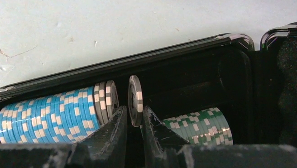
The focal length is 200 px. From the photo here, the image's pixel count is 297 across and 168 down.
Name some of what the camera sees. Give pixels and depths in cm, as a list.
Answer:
- grey-and-white chip (136, 97): 13.1 cm

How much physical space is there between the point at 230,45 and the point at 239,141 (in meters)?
0.082

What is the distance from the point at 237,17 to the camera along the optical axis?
178mm

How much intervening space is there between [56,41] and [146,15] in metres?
0.078

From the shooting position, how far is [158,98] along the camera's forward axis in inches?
6.75

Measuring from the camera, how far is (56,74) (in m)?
0.156

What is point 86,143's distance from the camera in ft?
0.248

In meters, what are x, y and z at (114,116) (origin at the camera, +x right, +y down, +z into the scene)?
(-0.021, 0.020, 0.115)

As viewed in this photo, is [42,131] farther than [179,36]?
No

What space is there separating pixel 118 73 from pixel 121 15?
0.173 feet

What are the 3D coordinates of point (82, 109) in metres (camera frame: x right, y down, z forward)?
(-0.045, 0.018, 0.130)

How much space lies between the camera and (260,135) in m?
0.166

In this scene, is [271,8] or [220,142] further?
[271,8]

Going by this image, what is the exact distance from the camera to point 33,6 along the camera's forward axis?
14.7 cm

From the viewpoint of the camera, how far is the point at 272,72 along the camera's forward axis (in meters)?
0.149

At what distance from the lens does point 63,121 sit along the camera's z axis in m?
0.128

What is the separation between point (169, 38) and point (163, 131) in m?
0.101

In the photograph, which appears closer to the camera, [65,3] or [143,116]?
[143,116]
